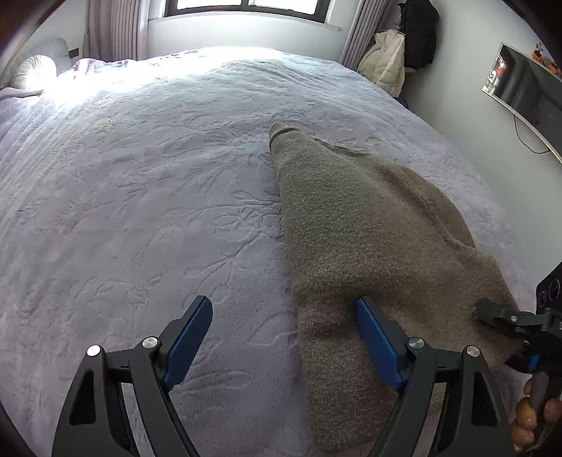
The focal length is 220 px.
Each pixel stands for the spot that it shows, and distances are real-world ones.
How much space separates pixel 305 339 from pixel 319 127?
302 millimetres

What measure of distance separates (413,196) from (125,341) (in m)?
0.258

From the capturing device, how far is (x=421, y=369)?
0.054 m

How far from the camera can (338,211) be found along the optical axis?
5.80 inches

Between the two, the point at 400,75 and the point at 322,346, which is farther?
the point at 400,75

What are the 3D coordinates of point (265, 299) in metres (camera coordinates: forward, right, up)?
(0.139, -0.011, -0.040)

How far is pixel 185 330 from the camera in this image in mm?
81

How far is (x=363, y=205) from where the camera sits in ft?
0.490

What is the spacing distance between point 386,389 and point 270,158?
0.240 metres

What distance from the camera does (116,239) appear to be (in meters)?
0.143

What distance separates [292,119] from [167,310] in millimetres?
309

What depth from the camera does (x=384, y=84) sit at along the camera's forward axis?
109.3 cm

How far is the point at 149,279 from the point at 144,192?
0.097m

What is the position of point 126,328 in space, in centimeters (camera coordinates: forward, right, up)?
(10.5, -10.0, -5.7)

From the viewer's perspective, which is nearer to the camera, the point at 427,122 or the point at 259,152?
the point at 259,152

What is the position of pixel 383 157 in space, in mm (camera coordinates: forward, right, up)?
(289, 155, 126)

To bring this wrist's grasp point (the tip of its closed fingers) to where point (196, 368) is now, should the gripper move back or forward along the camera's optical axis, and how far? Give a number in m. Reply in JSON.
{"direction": "back", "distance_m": 0.029}

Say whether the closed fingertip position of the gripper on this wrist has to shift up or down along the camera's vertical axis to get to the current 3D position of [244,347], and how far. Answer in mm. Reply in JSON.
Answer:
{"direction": "down", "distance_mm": 29}

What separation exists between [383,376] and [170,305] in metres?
0.127

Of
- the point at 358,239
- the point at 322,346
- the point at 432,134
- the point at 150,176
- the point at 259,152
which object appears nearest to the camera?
the point at 322,346

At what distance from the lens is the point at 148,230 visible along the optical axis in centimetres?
15.5

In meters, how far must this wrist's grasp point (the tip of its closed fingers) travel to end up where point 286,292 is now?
0.015

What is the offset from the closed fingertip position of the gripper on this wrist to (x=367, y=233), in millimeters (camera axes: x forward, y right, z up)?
(6, 58, 39)

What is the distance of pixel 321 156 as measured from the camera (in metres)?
0.183

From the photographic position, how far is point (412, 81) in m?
1.164

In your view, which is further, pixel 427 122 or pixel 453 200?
pixel 427 122

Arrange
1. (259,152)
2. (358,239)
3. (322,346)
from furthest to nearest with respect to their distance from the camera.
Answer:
(259,152)
(358,239)
(322,346)
